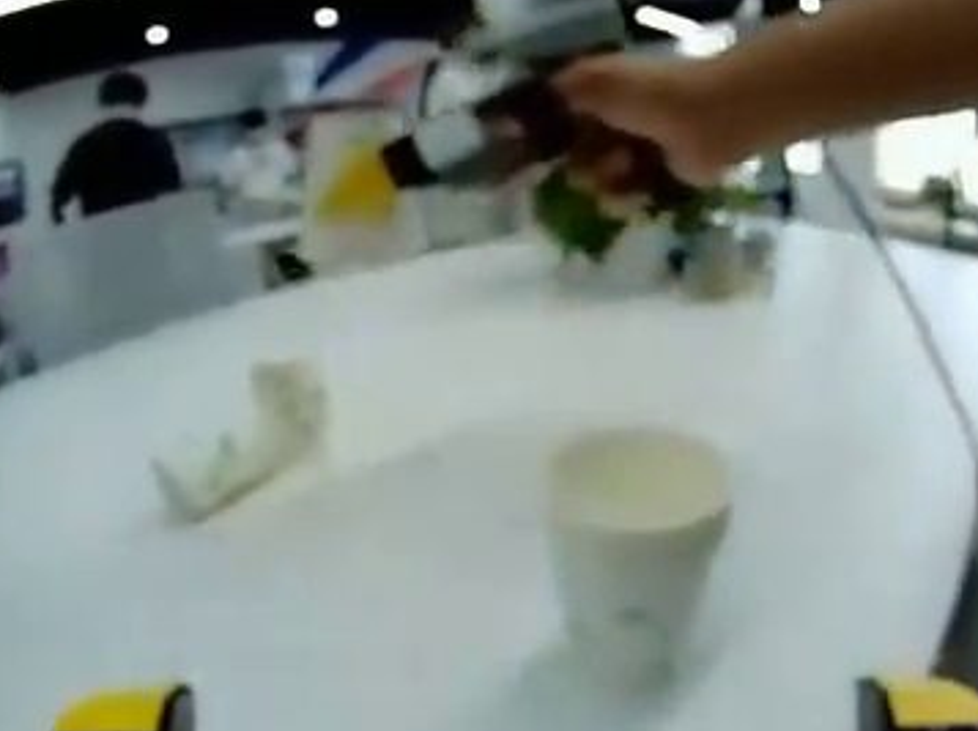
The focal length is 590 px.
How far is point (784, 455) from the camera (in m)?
0.399
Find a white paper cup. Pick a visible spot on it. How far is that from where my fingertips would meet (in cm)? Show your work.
Where the fingertips would meet: pixel (498, 665), depth ≈ 12.4 cm
White paper cup: pixel (634, 494), depth ≈ 20.5 cm
Forward = object depth − fingertip depth = 20.5 − 12.4 = 8.1 cm
Right of the fingertips ≈ 4.7 cm
Down from the fingertips ≈ -3.1 cm
Straight-line distance = √(forward² + right² + down²) = √(8.1² + 4.7² + (-3.1)²) = 9.9 cm
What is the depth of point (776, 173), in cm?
198.1
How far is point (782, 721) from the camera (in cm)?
20.6
